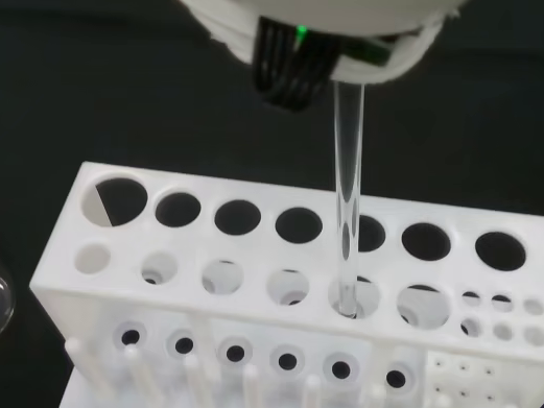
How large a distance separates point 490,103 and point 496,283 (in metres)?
0.220

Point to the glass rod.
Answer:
(347,210)

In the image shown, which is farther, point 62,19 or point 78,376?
point 62,19

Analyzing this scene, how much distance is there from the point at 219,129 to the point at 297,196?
0.161 metres

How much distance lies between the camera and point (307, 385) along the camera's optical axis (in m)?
0.266

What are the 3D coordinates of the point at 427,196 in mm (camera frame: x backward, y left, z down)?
(-408, -99, -5)

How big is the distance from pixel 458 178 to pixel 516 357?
0.184 meters

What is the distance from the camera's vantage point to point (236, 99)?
1.512ft

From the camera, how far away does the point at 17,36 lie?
505 millimetres

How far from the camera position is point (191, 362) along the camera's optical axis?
27.6 cm

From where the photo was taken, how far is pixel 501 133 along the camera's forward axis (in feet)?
1.440

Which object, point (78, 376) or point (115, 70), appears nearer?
point (78, 376)

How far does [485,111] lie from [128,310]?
0.277m

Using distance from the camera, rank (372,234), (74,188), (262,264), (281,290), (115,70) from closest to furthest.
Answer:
(262,264), (74,188), (372,234), (281,290), (115,70)

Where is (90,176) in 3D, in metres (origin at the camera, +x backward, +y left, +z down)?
(-0.309, 0.088, -0.013)

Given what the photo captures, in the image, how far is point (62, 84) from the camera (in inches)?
18.61

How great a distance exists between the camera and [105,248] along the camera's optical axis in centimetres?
28.5

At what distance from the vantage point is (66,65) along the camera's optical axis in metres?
0.485
